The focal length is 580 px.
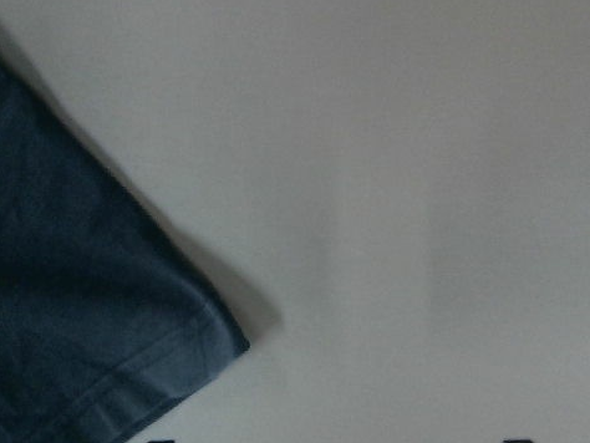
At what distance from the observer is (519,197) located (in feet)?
0.766

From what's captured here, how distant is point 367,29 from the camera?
0.235m

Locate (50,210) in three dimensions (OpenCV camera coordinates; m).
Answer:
(-0.111, -0.005, 0.263)

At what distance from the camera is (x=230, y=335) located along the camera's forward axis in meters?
0.257

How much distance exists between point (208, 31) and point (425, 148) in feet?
0.343

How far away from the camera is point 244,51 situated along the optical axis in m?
0.246

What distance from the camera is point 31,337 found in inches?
10.39

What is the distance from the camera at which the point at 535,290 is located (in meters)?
0.239

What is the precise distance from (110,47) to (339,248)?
0.135 meters

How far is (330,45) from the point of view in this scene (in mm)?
238

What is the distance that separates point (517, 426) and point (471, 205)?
0.100 m

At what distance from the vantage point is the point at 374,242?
0.242 metres

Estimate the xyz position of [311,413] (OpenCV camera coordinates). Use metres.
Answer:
(0.007, 0.086, 0.253)

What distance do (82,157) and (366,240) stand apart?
0.134 m

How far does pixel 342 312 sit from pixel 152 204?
0.319 ft

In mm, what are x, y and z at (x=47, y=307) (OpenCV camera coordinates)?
(-112, 39, 261)

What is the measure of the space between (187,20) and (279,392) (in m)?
0.168

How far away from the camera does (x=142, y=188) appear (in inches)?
10.14
